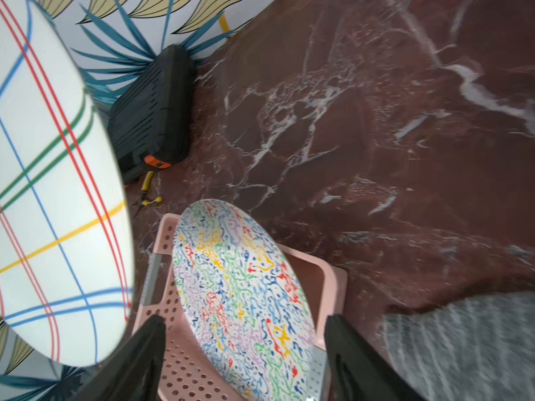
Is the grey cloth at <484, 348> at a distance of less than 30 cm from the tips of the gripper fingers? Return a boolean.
True
